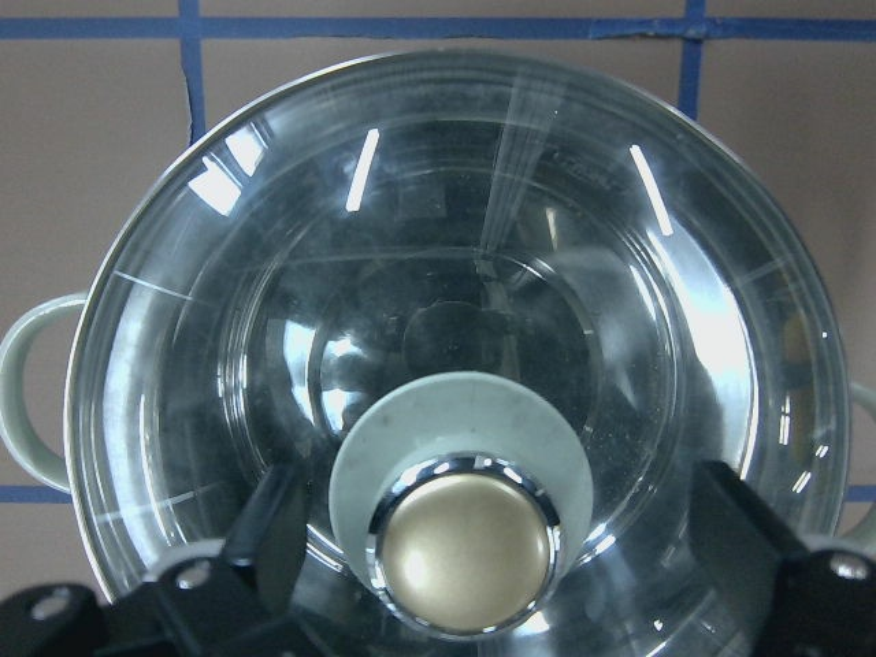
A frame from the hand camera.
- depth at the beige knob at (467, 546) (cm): 13.9
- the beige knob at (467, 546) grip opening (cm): 3.7
